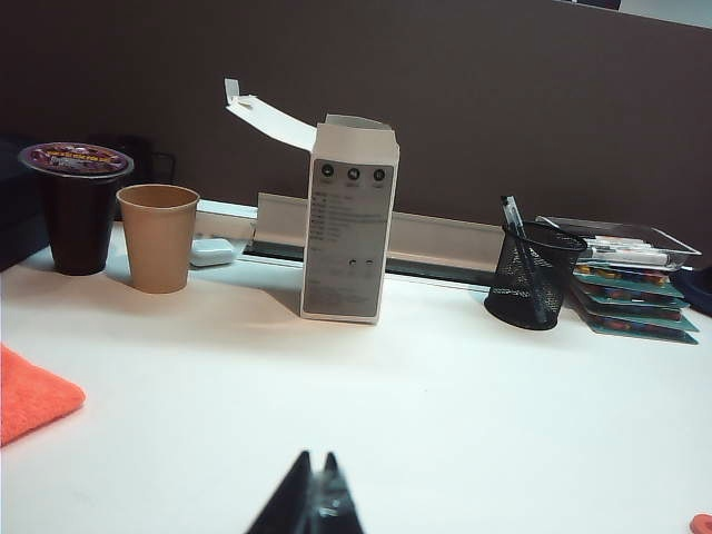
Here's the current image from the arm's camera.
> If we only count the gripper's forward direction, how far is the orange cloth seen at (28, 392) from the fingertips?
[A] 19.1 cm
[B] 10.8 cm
[A] 19.1 cm
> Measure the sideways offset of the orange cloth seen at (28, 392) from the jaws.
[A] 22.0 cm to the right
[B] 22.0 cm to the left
[B] 22.0 cm to the left
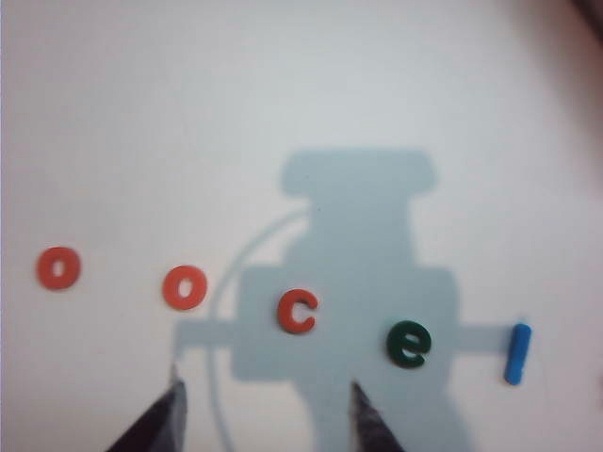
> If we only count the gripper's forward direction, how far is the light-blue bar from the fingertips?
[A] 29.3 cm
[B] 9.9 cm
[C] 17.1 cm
[B] 9.9 cm
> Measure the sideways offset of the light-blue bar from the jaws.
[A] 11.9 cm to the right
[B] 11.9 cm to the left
[A] 11.9 cm to the right
